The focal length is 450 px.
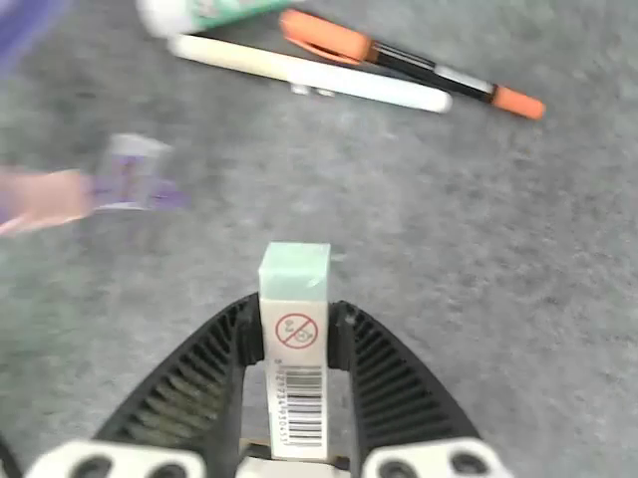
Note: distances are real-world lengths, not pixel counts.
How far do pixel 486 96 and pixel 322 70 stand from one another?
9.0cm

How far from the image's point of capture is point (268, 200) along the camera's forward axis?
262 mm

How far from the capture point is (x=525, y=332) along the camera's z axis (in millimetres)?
270

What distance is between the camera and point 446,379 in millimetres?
274

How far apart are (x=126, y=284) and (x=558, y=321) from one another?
0.257 metres

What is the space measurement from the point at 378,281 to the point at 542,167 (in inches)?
4.40

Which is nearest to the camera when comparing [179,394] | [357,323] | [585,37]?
[179,394]

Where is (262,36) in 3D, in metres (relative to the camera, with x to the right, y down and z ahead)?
(-0.028, -0.108, 0.249)

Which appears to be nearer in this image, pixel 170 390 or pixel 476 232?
pixel 170 390

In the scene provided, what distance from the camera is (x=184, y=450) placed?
0.078m

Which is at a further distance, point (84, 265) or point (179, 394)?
point (84, 265)

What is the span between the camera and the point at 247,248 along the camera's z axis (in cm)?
26.6

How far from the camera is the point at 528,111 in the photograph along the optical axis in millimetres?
244

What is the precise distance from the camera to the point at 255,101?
25.5cm

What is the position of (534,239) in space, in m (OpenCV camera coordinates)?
(0.127, 0.003, 0.261)

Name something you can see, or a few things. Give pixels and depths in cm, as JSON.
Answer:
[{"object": "eraser", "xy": [294, 290], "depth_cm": 11.9}]

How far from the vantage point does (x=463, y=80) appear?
0.801 feet

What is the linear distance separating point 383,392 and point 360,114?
0.619ft
